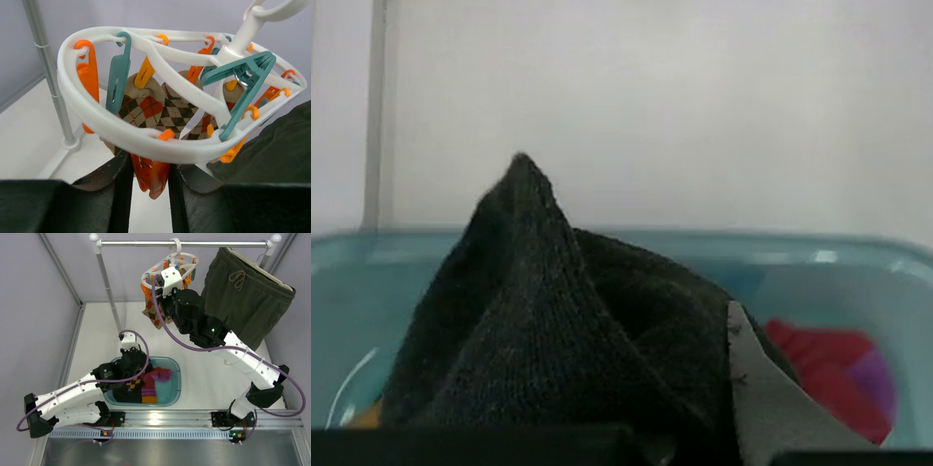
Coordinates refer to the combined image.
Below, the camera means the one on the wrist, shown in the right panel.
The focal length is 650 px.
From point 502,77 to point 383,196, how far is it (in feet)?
0.310

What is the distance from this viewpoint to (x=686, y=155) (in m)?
0.383

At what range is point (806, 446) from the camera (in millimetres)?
32

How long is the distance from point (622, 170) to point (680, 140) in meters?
0.040

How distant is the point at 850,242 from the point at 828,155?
0.115 m

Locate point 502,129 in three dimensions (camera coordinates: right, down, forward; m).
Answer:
(-0.067, -0.059, 0.379)

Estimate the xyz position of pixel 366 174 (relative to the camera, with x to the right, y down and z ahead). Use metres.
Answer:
(-0.129, -0.030, 0.350)

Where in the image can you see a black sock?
(545, 316)

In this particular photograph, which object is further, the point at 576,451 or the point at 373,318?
the point at 373,318

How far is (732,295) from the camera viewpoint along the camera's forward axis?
0.320 meters

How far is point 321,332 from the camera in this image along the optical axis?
1.005ft

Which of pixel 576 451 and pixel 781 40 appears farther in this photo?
pixel 781 40

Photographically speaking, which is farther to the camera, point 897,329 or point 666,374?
point 897,329

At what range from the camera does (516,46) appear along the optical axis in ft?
1.289

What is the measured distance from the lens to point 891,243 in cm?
29.0

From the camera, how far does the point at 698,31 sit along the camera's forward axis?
40.5cm

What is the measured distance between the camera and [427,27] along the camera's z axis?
39.2cm

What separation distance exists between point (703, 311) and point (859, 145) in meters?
0.304
